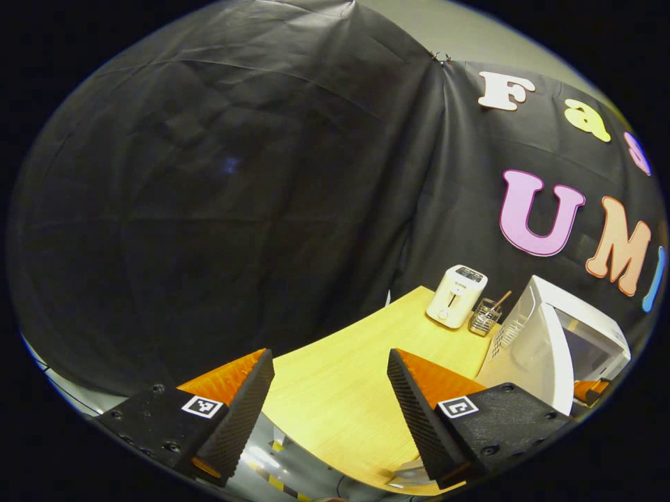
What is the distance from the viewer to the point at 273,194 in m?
0.432

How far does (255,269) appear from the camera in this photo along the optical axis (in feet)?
1.543

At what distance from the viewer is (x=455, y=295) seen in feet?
1.672

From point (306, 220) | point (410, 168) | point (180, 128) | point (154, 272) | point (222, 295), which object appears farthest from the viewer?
point (410, 168)

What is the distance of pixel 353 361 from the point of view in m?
0.372

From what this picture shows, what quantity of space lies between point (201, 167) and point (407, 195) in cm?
66.8

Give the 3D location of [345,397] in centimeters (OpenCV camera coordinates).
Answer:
(1.7, 26.6, 28.4)

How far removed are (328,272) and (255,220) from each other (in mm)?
278

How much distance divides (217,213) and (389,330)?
469 millimetres

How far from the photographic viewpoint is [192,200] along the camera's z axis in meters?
0.322

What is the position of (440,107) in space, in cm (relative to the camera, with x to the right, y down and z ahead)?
(44.4, -68.6, 67.1)

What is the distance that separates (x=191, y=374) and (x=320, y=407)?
17.33 inches

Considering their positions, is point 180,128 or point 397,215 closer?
point 180,128

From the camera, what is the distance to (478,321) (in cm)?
52.0

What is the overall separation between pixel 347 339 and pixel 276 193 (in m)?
0.376

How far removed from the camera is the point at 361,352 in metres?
0.400

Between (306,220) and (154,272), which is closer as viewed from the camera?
(154,272)

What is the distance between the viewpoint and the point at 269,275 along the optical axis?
0.502 metres

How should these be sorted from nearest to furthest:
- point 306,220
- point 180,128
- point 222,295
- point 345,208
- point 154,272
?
1. point 180,128
2. point 154,272
3. point 222,295
4. point 306,220
5. point 345,208

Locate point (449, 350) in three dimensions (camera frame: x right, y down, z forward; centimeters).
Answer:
(28.0, 27.2, 43.9)

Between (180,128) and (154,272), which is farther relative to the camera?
(154,272)

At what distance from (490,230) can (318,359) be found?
72.2cm

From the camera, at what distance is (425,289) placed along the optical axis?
2.500 ft
